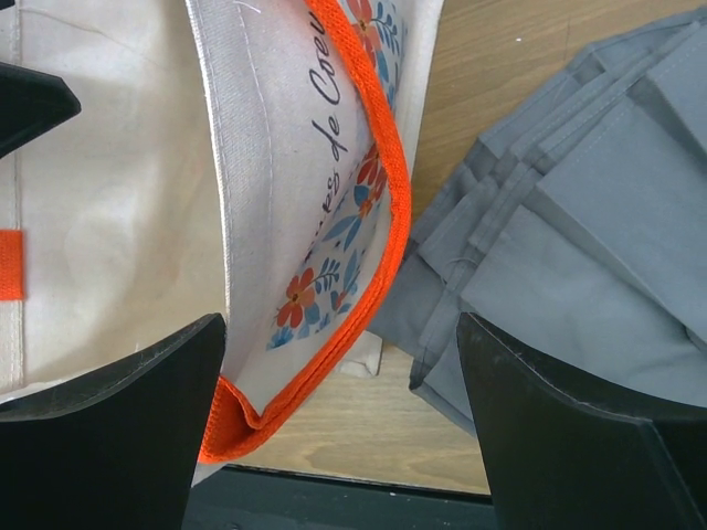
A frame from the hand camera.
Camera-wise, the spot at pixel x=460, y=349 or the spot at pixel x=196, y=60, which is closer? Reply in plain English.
It looks like the spot at pixel x=460, y=349 is nearer.
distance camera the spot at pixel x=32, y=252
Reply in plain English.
Roughly 24.4 cm.
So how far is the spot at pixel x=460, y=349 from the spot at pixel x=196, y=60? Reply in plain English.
Just about 27.5 cm.
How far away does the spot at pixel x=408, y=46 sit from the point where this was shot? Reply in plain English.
Maybe 34.6 cm.
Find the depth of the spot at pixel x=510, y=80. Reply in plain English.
33.0 cm or so.
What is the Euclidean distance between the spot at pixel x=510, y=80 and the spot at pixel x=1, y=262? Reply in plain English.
About 35.6 cm, straight-line.
